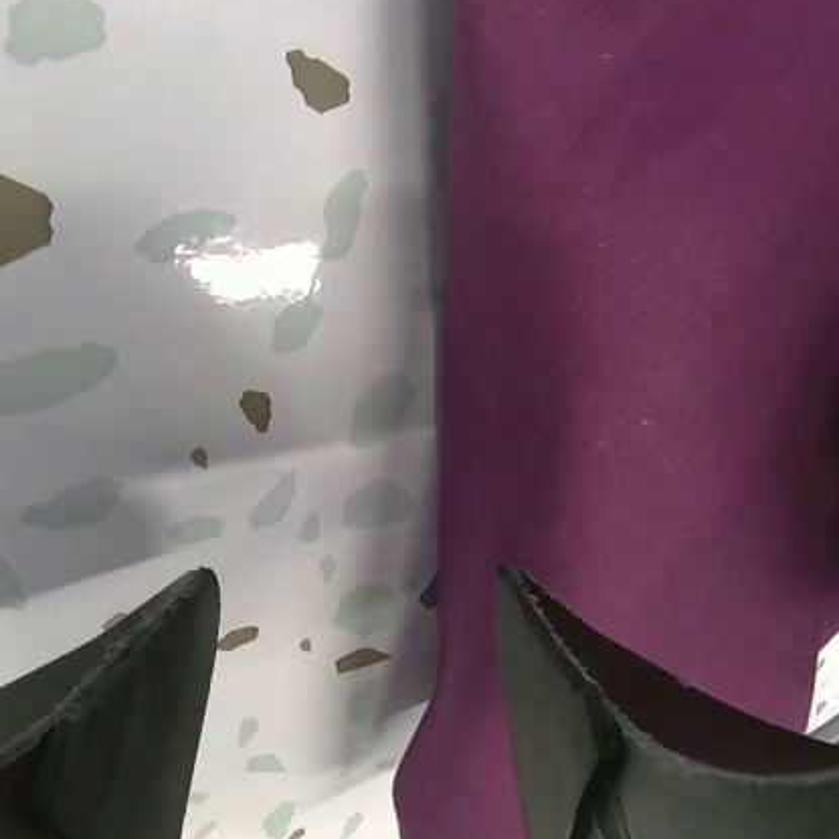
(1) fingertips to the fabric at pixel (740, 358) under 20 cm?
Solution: Yes.
